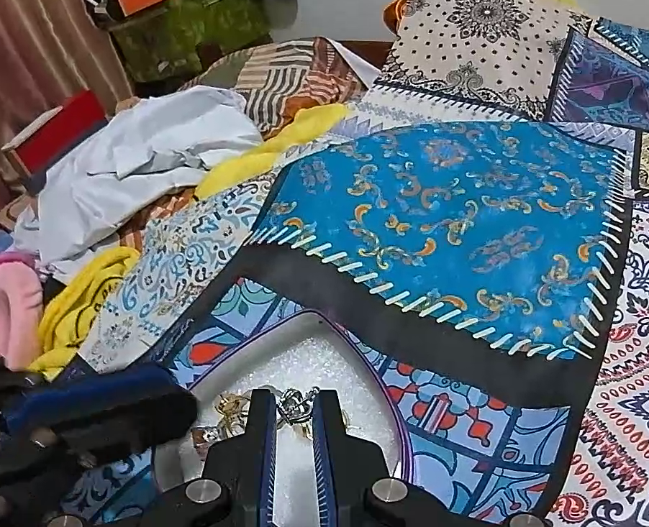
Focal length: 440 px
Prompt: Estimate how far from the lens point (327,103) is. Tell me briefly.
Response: Looks like 90 centimeters.

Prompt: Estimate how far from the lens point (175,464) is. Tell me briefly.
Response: Looks like 16 centimeters.

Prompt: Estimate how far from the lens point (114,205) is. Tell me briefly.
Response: Looks like 63 centimeters.

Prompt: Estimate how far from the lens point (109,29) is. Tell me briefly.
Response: Looks like 138 centimeters.

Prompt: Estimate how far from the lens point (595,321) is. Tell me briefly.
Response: Looks like 20 centimeters.

